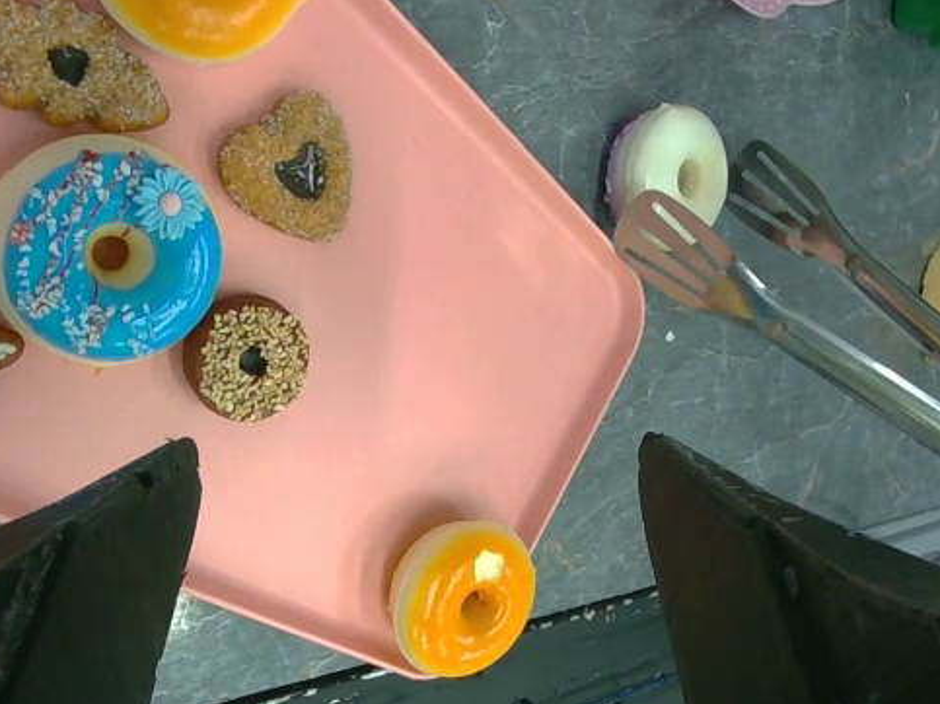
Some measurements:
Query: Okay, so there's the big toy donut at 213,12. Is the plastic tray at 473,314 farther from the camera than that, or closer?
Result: farther
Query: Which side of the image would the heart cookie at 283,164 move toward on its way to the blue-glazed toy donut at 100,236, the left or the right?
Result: left
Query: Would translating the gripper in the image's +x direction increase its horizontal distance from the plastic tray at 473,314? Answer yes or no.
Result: no
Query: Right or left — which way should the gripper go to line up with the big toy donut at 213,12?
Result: left
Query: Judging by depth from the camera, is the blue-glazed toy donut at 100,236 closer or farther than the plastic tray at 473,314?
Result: closer
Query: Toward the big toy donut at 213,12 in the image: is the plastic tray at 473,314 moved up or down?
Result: up
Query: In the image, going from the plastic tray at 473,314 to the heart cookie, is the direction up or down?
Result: up
